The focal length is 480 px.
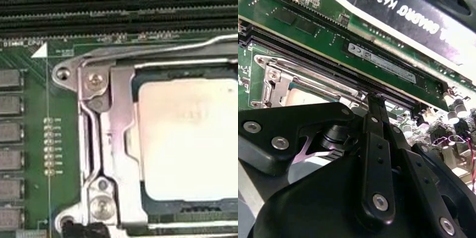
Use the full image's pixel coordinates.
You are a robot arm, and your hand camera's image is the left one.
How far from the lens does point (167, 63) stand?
0.609 ft

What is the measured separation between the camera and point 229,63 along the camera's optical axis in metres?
0.189

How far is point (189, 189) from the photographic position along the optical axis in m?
0.176

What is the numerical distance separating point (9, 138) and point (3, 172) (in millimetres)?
13

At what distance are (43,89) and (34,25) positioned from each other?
2.7 centimetres

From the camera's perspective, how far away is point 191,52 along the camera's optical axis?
19.2cm

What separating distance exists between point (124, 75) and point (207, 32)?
1.56 inches

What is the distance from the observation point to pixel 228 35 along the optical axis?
0.193 metres

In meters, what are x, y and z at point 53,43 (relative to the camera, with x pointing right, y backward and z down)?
(-0.027, -0.192, -0.031)

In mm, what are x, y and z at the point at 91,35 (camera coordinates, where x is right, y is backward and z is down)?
(-11, -193, -34)

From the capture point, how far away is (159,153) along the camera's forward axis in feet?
0.584

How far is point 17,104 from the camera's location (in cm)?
18.0

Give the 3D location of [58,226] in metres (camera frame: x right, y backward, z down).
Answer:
(-0.022, -0.177, 0.038)

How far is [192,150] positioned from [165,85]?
0.082 ft

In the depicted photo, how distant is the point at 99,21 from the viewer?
0.193m

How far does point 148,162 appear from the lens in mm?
177

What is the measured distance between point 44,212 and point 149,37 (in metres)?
0.079

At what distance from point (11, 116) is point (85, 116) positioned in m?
0.028
